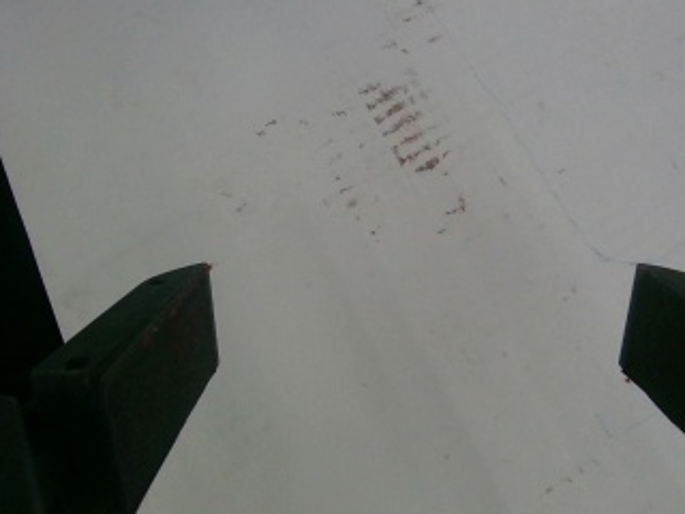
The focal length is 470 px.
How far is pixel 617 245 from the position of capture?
0.900 feet

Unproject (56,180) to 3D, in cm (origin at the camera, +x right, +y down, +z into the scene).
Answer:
(-17.8, -4.8, 30.2)

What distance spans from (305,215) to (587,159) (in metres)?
0.18

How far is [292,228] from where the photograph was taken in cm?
28.7

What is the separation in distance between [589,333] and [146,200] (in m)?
0.28

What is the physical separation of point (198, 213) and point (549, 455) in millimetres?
247

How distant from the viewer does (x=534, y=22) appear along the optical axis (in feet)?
1.04

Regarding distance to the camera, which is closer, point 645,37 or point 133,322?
point 133,322

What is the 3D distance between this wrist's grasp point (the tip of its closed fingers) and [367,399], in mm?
165

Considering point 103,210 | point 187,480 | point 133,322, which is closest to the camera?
point 133,322

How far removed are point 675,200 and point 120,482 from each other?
13.01 inches

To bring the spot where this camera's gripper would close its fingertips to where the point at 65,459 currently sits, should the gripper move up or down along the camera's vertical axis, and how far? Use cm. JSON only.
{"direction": "down", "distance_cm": 2.0}

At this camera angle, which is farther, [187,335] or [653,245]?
[653,245]

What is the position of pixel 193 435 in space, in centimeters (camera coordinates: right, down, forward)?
(-8.1, 9.7, 25.9)

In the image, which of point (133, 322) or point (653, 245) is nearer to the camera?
point (133, 322)

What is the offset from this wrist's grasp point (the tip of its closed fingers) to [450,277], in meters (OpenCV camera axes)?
(0.048, 0.006, 0.163)

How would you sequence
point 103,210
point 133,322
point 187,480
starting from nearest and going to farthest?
point 133,322, point 187,480, point 103,210

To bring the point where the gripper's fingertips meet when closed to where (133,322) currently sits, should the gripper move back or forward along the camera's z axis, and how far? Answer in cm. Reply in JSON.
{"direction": "back", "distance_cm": 3.7}

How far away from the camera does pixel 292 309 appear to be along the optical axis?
0.900ft

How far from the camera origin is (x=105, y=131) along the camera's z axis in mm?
309

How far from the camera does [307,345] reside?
269 millimetres

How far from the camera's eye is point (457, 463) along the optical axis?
249 millimetres

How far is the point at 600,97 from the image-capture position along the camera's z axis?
30.0cm

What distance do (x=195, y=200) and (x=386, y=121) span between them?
0.13 meters

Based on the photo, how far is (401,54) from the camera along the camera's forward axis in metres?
0.31

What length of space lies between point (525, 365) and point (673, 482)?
9.9cm

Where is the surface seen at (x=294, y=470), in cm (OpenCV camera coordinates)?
(-2.5, 11.5, 25.2)
